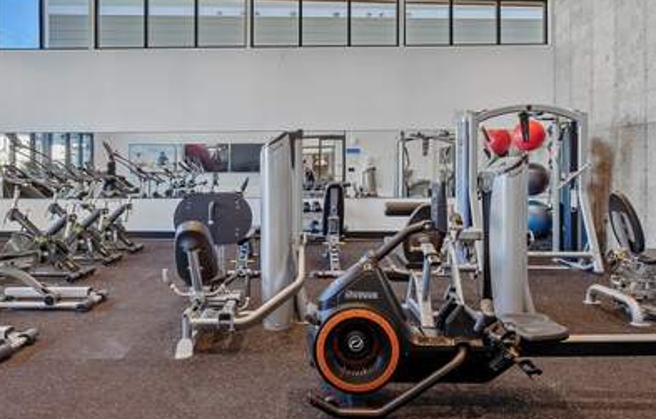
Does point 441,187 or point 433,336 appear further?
point 441,187

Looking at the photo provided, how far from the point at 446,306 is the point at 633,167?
17.6 ft

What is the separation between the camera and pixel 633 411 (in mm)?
2824

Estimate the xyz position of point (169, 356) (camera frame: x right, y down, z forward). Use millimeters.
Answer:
(-1061, 973, 3556)

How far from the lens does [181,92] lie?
9.12 m

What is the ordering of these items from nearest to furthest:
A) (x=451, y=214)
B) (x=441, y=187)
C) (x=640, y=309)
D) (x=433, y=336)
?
1. (x=433, y=336)
2. (x=451, y=214)
3. (x=640, y=309)
4. (x=441, y=187)

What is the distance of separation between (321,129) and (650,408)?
7.17m

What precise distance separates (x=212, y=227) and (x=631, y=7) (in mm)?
6139

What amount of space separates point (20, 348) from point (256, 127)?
6.20 meters

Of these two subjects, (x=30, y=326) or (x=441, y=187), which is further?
(x=441, y=187)

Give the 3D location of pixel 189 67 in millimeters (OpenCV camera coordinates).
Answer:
(-2418, -2471, 9107)

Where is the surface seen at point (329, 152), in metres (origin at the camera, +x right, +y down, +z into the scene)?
(0.01, -1.01, 9.44)

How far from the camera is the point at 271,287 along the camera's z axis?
13.7ft

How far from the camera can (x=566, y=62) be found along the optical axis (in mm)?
8869

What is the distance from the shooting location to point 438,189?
227 inches

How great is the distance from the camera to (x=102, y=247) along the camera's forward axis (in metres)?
6.99

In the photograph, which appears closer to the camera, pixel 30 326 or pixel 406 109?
pixel 30 326

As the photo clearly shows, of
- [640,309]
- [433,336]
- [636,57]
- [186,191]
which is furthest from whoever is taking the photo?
[186,191]

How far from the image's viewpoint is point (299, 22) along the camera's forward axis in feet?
30.7

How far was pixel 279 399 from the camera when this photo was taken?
2.87 m

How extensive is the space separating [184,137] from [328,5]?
344 centimetres

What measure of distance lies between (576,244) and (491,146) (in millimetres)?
1766

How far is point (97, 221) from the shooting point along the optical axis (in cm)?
734
